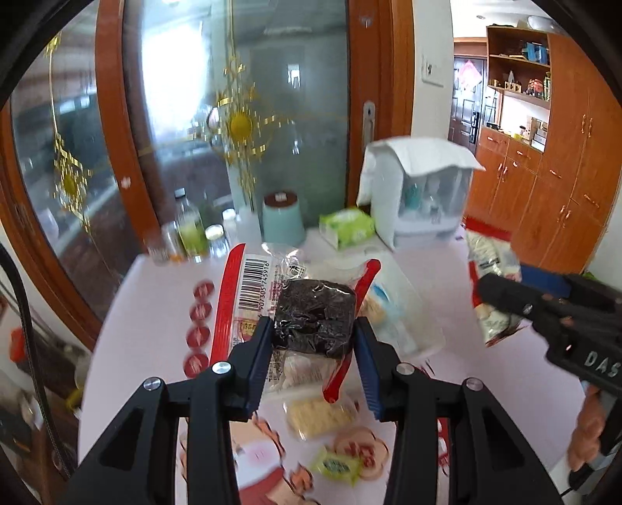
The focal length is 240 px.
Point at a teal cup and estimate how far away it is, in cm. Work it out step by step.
Pixel: (281, 220)
Edges: (262, 220), (302, 220)
Size in the image = 302 - 262 = 40 px
Actual size ≈ 10.5 cm
Depth = focal length × actual size / size in the image = 240 × 10.5 / 40 = 63.0 cm
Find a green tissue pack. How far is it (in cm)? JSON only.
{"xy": [346, 227], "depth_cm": 62.2}
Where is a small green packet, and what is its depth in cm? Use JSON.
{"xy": [337, 464], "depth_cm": 24.8}
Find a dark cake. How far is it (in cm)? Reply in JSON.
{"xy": [312, 310], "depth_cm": 11.8}
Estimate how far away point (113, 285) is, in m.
0.774
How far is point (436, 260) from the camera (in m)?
0.603
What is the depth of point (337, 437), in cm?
29.4
